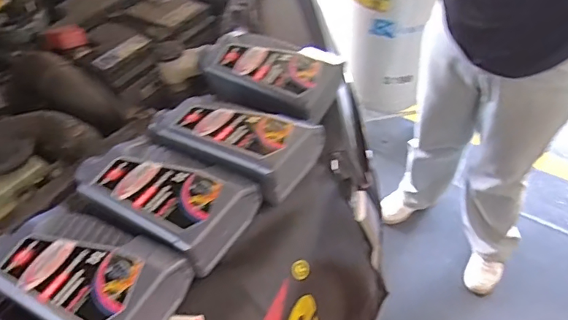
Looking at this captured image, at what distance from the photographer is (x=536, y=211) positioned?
174.8cm

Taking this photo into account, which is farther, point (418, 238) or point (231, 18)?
point (418, 238)

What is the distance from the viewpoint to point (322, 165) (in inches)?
25.72

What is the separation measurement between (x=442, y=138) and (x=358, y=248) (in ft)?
2.695

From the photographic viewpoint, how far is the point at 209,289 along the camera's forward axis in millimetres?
524

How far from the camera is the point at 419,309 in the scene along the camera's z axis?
1.654m

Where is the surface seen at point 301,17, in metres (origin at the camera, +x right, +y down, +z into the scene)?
(0.032, -0.257, 0.863)

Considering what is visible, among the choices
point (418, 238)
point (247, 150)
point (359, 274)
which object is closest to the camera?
point (247, 150)

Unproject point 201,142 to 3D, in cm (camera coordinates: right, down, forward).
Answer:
(-10.2, -2.1, 58.9)

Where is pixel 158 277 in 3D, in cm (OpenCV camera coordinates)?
(-12.3, 11.5, 46.6)

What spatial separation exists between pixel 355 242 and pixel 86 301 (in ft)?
1.219

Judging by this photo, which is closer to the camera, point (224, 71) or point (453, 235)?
point (224, 71)

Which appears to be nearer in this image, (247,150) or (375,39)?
(247,150)

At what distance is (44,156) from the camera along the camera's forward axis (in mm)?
676

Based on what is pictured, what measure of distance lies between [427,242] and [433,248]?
0.033 m

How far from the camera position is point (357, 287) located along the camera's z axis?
2.311 feet

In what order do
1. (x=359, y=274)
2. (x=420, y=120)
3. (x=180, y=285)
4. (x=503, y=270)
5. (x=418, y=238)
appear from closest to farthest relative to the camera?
(x=180, y=285)
(x=359, y=274)
(x=420, y=120)
(x=503, y=270)
(x=418, y=238)

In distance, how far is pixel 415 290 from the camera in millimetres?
1680

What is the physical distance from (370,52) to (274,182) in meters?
1.426

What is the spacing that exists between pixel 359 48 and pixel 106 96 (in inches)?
50.65

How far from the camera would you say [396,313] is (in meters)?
1.684

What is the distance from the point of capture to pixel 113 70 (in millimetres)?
866

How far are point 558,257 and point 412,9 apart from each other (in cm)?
97.8
